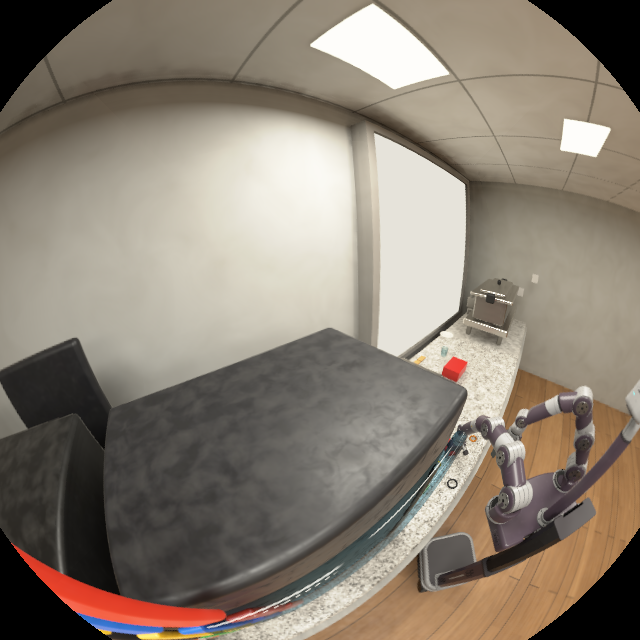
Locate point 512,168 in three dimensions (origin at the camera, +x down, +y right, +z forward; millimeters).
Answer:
(-1815, 2306, 1621)

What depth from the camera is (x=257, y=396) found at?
1.418 ft

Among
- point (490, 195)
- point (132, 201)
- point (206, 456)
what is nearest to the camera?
point (206, 456)

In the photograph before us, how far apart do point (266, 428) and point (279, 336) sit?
3.345ft

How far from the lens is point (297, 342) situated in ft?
2.100

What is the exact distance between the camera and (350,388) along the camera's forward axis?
1.456ft

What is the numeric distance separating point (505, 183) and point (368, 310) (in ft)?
10.756

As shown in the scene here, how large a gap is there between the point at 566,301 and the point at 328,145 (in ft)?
12.522

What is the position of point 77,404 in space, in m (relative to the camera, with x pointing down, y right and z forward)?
(0.272, -0.782, 0.403)

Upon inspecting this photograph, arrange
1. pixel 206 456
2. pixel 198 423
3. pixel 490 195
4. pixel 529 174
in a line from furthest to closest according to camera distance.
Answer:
pixel 490 195
pixel 529 174
pixel 198 423
pixel 206 456

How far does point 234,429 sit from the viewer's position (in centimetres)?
34.8

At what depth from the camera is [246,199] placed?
99.8cm

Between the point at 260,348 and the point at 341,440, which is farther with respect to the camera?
the point at 260,348

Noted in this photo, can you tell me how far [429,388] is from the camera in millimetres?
416

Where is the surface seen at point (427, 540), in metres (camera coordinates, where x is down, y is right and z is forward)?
(1.014, 0.494, 0.621)

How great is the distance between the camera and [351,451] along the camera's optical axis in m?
0.303

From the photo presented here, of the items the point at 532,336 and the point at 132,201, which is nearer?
the point at 132,201

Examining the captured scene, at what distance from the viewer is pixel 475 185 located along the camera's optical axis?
2.679 meters

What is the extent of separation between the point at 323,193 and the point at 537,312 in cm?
365.9

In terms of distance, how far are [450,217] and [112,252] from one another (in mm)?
2993

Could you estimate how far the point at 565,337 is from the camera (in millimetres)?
2088

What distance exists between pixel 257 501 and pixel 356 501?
128 millimetres

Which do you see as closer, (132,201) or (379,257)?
(132,201)
